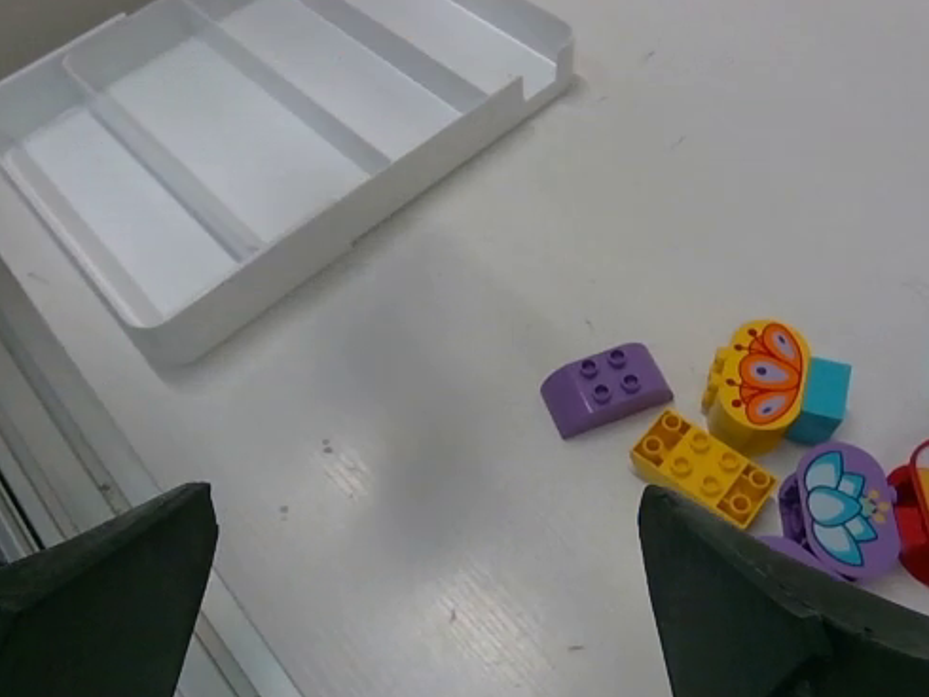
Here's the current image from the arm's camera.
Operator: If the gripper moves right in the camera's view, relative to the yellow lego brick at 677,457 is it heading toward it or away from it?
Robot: Toward it
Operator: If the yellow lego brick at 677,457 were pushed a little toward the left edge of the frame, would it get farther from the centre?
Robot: No
